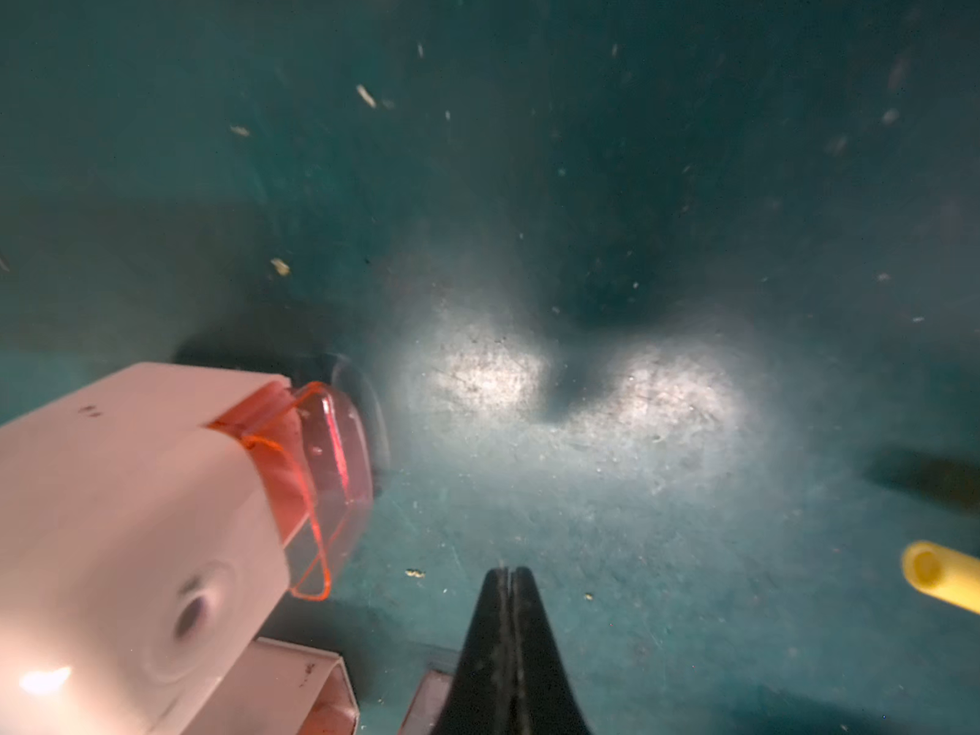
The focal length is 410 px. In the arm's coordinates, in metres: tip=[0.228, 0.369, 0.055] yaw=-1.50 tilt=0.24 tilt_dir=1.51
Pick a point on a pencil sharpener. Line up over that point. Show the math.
Pencil sharpener: at (92, 497)
Spot straight below the gripper: (525, 476)
Offset right in the picture ~ -0.078 m
Offset up in the picture ~ 0.029 m (measured in the arm's xy plane; from this camera angle, the point appears below the landing spot)
Picture right, in the arm's axes = (cos(yaw), sin(yaw)) = (cos(-1.50), sin(-1.50)) = (0.071, -0.997)
Picture up, in the arm's axes = (-sin(yaw), cos(yaw)) = (0.997, 0.071)
Move = offset right * picture right + offset up * picture up = -0.078 * (0.071, -0.997) + 0.029 * (0.997, 0.071) = (0.023, 0.080) m
Goal = tip + move = (0.228, 0.369) + (0.023, 0.080) = (0.251, 0.449) m
Length of the move = sqrt(0.023**2 + 0.080**2) = 0.083 m
Lined up already (within 0.02 m)? 0.083 >= 0.02, so no
